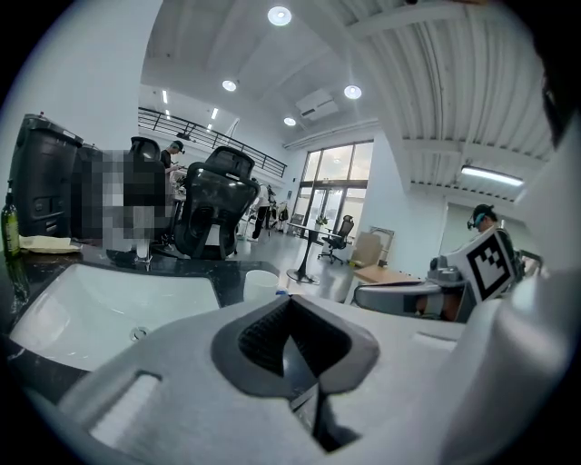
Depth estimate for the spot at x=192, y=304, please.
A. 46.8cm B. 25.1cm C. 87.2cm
B.
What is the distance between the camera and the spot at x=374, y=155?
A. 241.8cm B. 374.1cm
B.
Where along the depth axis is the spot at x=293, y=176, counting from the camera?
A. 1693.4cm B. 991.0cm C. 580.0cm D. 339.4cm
C.
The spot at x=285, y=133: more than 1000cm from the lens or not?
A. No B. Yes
A.
